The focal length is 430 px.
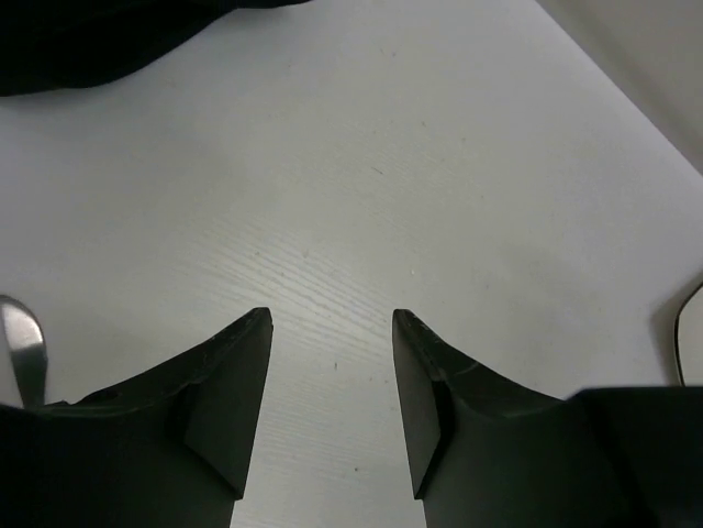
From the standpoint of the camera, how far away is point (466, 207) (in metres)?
0.365

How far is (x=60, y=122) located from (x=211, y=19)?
4.15 inches

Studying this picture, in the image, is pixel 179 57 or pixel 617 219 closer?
pixel 179 57

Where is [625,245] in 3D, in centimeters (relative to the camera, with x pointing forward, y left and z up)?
(47.7, -30.4, 2.7)

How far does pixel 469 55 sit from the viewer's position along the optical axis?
1.260ft

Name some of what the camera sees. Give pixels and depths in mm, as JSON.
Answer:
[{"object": "spoon bowl", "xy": [22, 342], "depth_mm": 213}]

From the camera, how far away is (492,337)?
366 mm

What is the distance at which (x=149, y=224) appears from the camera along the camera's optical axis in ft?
0.806

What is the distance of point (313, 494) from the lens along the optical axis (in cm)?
27.8

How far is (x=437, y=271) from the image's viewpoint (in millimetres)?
343

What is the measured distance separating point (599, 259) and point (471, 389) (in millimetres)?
442

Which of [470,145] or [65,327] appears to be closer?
[65,327]

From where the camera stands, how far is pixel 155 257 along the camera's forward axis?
0.805 ft

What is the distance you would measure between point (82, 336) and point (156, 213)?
77 mm

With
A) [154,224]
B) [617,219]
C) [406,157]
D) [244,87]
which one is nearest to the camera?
[154,224]

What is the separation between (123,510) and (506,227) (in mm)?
375

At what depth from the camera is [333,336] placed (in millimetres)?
295

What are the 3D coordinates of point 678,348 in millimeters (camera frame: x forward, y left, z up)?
(513, -391, -94)
